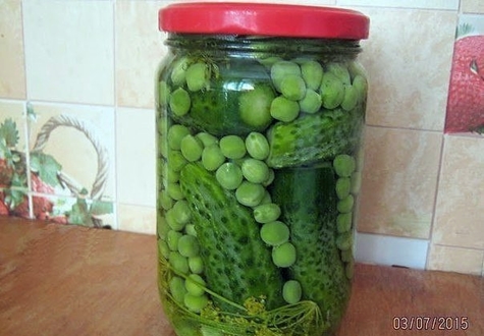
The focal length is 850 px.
What distance separates the white ceramic tile at (x=408, y=66) from the camera?
72.1cm
The white ceramic tile at (x=408, y=66) width?
10.0cm
